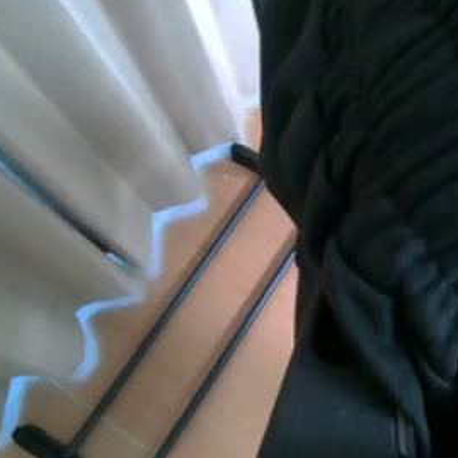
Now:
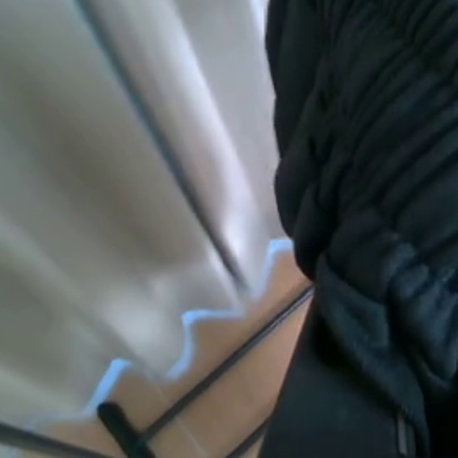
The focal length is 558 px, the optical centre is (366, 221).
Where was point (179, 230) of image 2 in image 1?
[37, 226]
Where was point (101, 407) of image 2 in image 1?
[16, 433]
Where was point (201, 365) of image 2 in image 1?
[113, 357]
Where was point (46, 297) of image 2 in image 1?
out of view
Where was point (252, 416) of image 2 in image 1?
[181, 393]
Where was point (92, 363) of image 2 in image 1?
out of view
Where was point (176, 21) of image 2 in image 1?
out of view
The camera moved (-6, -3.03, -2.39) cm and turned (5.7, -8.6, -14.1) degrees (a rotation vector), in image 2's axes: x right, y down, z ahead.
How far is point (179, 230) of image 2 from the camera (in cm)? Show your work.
In image 1: (37, 226)
Lens distortion: small
Without the rotation = (37, 226) rotated by (-5.7, 8.6, 14.1) degrees = (142, 214)
Parallax in x = 142 − 179 = -37 px
Pixels from centre = 142 − 366 = -224 px
Depth = (focal length × move right − pixels from centre × move ahead) ÷ parallax = (558 × (-6) − (-224) × (-2.39)) ÷ (-37) = (-3348 − 535.36) ÷ (-37) = -3883.36 ÷ (-37) = 105.0 cm
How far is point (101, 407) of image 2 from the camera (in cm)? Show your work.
In image 1: (16, 433)
Lens distortion: small
Without the rotation = (16, 433) rotated by (-5.7, 8.6, 14.1) degrees = (69, 399)
Parallax in x = 69 − 101 = -32 px
Pixels from centre = 69 − 366 = -297 px
Depth = (focal length × move right − pixels from centre × move ahead) ÷ parallax = (558 × (-6) − (-297) × (-2.39)) ÷ (-32) = (-3348 − 709.83) ÷ (-32) = -4057.83 ÷ (-32) = 126.8 cm
